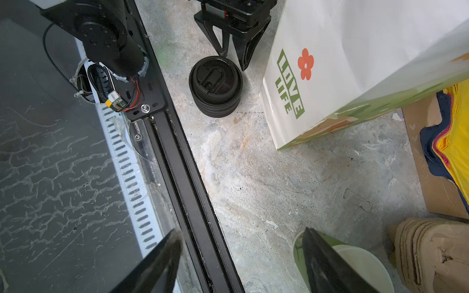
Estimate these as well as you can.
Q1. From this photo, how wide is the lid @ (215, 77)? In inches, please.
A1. Approx. 3.5 in

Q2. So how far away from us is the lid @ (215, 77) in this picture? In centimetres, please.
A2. Approx. 27.2 cm

